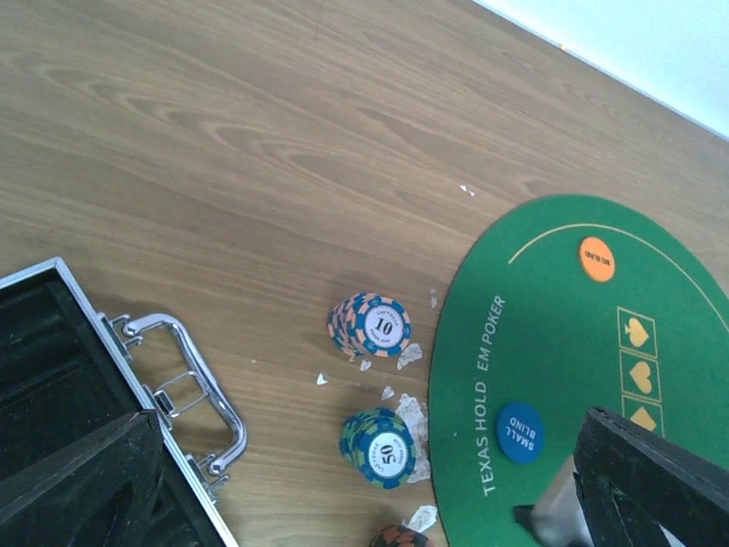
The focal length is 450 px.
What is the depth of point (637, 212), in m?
0.52
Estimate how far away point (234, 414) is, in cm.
28.3
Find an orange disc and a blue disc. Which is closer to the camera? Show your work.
Orange disc: at (596, 255), depth: about 46.9 cm
Blue disc: at (519, 427), depth: about 36.7 cm
Depths: 36.7 < 46.9
Closer to the camera: blue disc
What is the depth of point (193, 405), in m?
0.28
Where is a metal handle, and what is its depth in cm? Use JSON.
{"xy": [132, 329], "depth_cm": 26.1}
